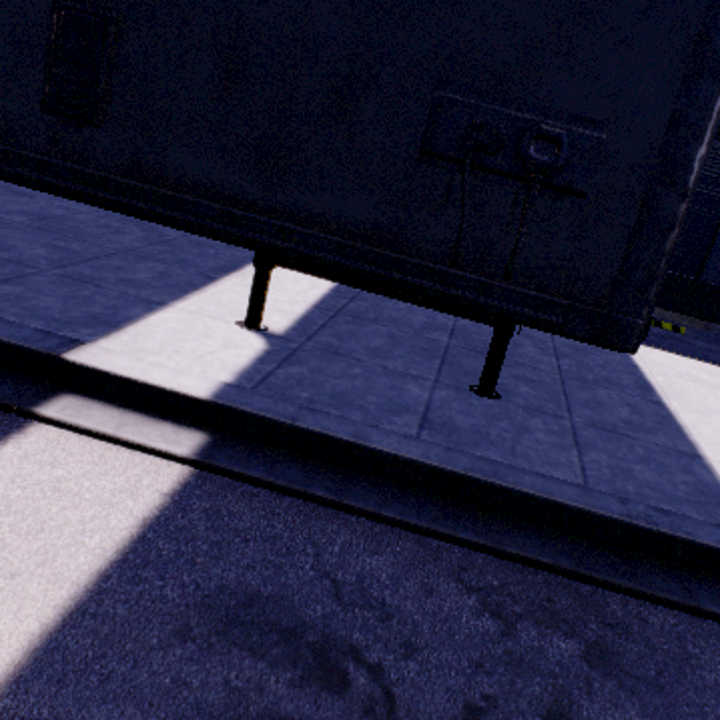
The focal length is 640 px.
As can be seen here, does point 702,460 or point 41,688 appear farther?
point 702,460

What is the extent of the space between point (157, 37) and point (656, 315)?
1853 centimetres

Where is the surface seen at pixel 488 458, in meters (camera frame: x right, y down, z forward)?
(0.92, 0.69, 4.46)

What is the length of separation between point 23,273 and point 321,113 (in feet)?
16.1

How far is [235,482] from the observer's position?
4100mm

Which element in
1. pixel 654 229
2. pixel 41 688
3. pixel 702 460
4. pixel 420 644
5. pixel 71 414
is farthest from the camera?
pixel 702 460

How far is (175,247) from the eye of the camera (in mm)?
8090

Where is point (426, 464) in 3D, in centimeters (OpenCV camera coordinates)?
(46, 69, 424)

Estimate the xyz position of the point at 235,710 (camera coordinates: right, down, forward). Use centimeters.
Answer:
(-48, 139, 260)

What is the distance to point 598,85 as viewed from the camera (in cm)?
187

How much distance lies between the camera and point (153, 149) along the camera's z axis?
219cm

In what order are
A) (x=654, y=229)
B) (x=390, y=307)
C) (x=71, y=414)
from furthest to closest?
(x=390, y=307) → (x=71, y=414) → (x=654, y=229)

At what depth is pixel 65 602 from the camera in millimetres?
2967

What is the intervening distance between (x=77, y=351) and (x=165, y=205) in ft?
9.33

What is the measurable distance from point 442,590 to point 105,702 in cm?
171

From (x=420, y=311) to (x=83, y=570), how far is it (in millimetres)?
5346

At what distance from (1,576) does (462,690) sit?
7.02 feet

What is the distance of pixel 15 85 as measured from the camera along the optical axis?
7.35ft

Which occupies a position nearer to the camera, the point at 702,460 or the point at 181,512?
the point at 181,512

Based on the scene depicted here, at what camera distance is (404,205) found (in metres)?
2.06

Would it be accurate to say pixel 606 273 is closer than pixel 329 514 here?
Yes

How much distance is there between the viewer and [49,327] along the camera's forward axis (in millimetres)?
5046

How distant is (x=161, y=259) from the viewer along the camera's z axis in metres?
7.45
